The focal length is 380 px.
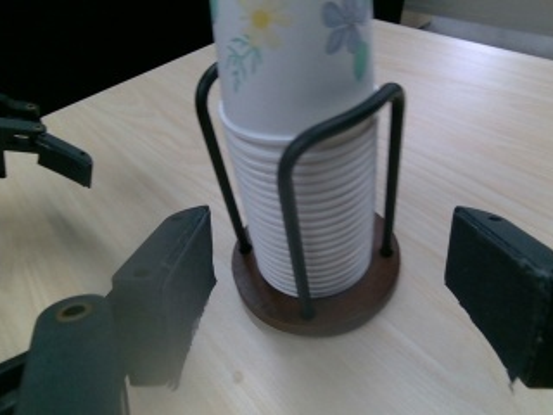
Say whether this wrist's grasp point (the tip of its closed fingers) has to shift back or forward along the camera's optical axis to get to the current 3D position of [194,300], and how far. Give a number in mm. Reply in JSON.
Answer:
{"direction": "back", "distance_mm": 25}

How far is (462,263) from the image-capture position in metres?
0.092

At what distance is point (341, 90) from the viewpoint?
138 millimetres

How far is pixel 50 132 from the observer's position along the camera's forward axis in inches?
16.71

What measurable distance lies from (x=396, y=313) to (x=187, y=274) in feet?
0.543

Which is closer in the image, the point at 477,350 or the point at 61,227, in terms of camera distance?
the point at 477,350

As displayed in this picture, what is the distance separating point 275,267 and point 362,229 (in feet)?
0.168

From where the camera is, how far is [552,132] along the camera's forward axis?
30.7 cm

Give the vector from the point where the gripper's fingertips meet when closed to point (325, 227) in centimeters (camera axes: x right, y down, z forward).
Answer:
(0.9, 0.3, 6.6)

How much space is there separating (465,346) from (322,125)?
0.488 ft

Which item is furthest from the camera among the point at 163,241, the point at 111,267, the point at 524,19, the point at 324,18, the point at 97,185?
the point at 524,19

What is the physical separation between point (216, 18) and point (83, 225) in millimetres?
233

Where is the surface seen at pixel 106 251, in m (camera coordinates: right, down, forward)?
(-0.125, 0.032, 0.283)

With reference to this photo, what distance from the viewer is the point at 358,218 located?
0.186m

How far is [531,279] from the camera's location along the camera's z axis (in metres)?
0.069

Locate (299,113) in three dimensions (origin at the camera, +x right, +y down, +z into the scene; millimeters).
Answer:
(9, -35, 139)

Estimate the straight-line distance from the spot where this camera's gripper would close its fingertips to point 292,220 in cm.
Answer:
4.1

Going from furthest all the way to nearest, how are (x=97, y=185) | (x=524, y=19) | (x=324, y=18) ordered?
(x=524, y=19) > (x=97, y=185) > (x=324, y=18)

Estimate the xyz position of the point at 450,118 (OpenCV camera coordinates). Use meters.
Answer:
(0.162, -0.083, 0.340)

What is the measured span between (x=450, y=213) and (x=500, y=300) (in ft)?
0.647

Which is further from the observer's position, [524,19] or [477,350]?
[524,19]

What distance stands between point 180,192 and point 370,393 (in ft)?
0.694

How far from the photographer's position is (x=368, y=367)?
0.640 ft

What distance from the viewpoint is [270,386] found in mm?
196

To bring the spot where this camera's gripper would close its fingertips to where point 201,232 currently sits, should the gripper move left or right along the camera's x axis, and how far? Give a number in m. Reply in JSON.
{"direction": "left", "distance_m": 0.033}

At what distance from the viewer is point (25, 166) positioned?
38.1cm

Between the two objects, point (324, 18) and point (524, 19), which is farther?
point (524, 19)
